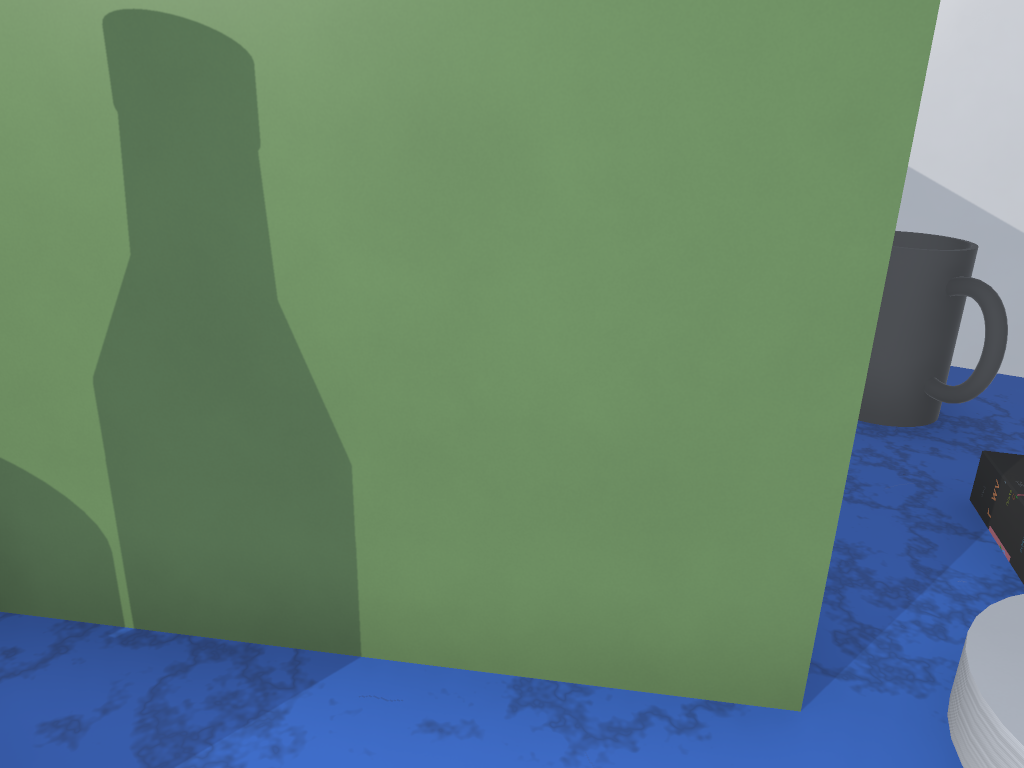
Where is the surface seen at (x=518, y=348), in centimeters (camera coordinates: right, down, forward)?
(0.2, -1.0, 20.9)

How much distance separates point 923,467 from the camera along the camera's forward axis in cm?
39.7

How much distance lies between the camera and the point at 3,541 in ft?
0.845

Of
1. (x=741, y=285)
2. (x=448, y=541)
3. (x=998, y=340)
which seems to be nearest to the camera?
(x=741, y=285)

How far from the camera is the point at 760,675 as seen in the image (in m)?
0.232

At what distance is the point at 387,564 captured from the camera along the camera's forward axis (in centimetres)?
23.8

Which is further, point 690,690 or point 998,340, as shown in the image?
point 998,340

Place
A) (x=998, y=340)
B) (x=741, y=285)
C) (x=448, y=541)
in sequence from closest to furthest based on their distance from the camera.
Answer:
(x=741, y=285) < (x=448, y=541) < (x=998, y=340)

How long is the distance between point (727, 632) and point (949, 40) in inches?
24.55

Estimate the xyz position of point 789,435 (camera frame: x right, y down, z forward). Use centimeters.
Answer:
(7.3, 1.4, 20.6)

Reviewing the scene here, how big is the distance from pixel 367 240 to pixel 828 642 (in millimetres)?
202

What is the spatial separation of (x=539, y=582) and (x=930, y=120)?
2.054 ft

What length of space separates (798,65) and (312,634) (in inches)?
8.44

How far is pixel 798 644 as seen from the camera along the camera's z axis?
22.7cm

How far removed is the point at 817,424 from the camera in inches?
8.02

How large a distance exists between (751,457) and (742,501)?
0.013m

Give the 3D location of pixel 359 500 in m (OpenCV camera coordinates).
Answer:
(-0.046, 0.035, 0.232)

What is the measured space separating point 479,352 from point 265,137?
0.256ft

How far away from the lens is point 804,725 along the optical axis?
0.229m

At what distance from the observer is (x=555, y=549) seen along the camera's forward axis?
8.97 inches

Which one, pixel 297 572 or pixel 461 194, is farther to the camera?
pixel 297 572

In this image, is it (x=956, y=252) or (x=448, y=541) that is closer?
(x=448, y=541)

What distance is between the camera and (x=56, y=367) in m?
0.232
